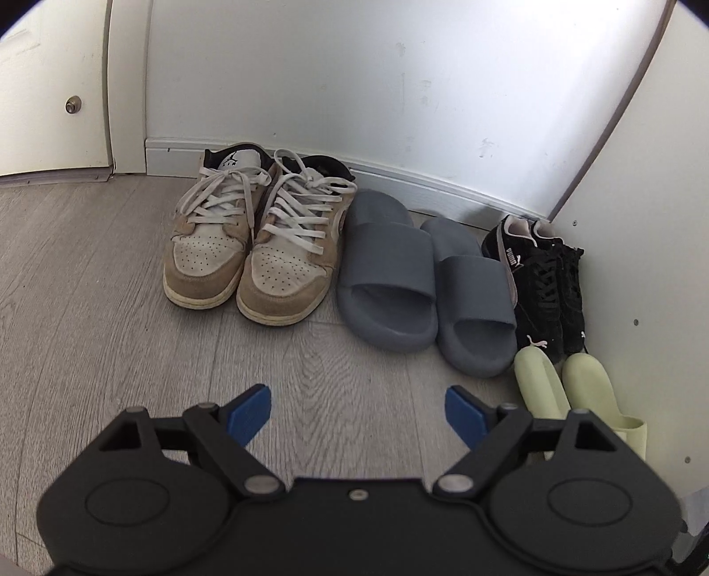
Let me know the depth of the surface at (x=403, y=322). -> 351 millimetres
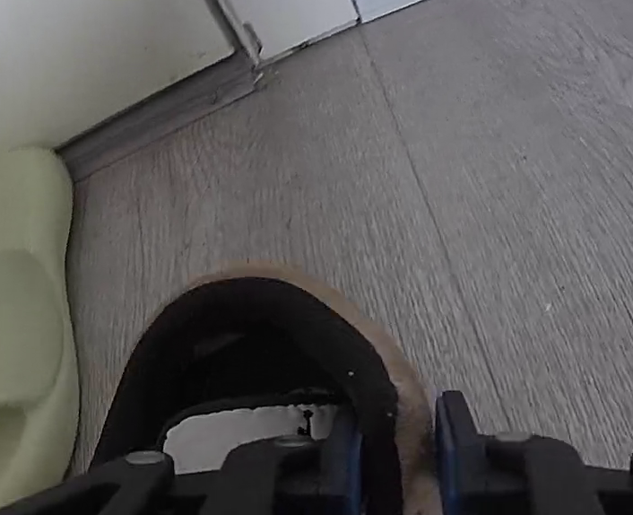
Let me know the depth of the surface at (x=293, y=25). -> 394 millimetres
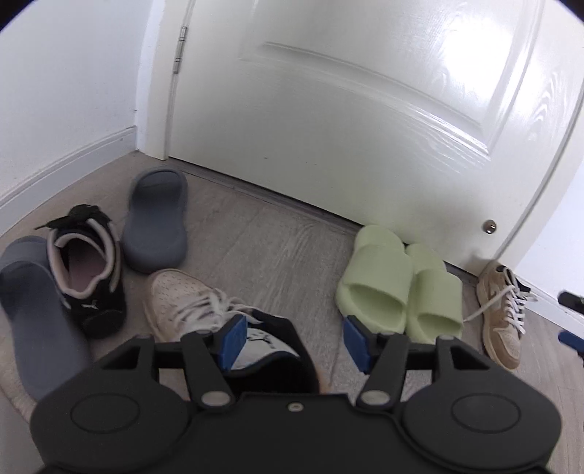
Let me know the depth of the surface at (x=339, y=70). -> 382 millimetres
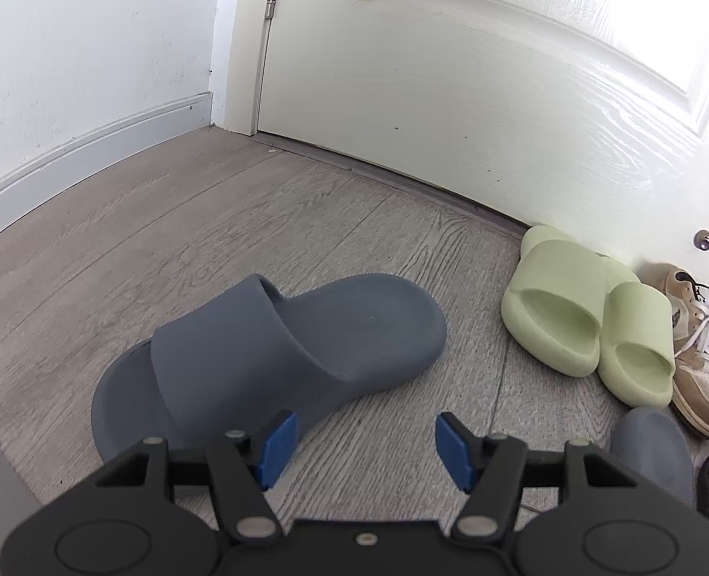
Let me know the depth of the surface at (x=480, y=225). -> 498 millimetres
